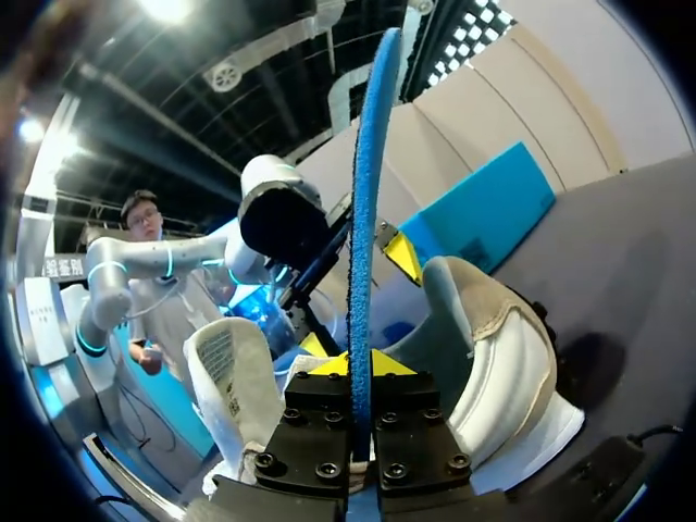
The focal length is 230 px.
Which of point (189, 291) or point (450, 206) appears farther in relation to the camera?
point (189, 291)

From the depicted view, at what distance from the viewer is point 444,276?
0.331ft

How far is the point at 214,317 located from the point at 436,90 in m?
2.542

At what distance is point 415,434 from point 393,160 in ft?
6.307

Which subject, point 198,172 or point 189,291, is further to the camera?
point 198,172

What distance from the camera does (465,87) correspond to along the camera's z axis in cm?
156.6

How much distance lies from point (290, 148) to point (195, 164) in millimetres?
2589

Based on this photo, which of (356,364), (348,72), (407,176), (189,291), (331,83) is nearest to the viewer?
(356,364)

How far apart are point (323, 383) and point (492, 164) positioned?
1.298 feet

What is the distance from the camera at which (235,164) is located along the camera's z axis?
14.893 feet

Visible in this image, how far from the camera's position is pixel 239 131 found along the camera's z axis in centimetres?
370.6

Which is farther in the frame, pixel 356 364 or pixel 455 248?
pixel 455 248

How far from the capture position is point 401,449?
0.052m

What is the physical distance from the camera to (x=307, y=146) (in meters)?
5.256

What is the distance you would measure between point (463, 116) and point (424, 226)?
2.170m

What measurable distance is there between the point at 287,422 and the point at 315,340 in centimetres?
12.7

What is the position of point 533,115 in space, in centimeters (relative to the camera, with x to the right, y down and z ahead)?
(162.9, -145.8, 137.2)

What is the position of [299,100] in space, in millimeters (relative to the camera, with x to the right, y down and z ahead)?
(-1405, -3649, 3899)

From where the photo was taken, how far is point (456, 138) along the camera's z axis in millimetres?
1846

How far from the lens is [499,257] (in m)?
0.318

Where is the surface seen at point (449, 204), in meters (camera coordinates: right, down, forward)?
(0.125, -0.091, 0.309)

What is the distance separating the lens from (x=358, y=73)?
12.039ft

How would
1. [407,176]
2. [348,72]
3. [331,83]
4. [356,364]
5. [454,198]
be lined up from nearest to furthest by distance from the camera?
[356,364], [454,198], [407,176], [348,72], [331,83]
